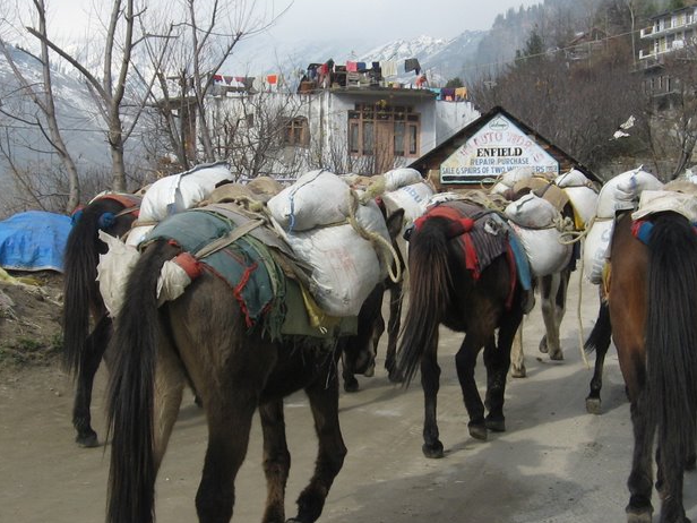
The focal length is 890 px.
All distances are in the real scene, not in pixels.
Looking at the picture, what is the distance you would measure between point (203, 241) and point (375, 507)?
253cm

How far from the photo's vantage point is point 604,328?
7838 mm

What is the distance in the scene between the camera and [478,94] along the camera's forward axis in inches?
1861

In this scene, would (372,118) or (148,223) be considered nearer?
(148,223)

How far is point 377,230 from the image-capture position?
5094mm

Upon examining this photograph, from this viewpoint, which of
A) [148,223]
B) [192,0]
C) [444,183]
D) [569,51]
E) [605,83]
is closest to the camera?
[148,223]

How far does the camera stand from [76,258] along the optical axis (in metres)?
6.92

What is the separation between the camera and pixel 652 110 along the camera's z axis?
139ft

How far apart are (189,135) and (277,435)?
1221 cm

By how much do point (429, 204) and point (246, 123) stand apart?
9873 mm

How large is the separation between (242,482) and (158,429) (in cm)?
245

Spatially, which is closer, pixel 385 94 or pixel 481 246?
pixel 481 246

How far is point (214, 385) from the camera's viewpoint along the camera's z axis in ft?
12.7

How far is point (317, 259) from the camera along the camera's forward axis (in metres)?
4.53

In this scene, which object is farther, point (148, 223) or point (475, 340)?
point (475, 340)

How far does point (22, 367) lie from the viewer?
28.3 ft

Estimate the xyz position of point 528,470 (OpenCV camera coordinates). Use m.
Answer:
(1.29, 1.49, 6.38)

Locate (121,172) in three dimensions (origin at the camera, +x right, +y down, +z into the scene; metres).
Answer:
(-3.35, -1.31, 12.98)

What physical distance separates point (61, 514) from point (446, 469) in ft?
8.83

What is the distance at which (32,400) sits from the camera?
8038mm

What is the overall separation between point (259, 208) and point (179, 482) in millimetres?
2412

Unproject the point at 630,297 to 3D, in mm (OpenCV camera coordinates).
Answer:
(1694, 214, 5375)

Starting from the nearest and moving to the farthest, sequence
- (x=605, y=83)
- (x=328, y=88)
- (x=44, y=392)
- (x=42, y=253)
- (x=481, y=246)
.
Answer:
1. (x=481, y=246)
2. (x=44, y=392)
3. (x=42, y=253)
4. (x=328, y=88)
5. (x=605, y=83)
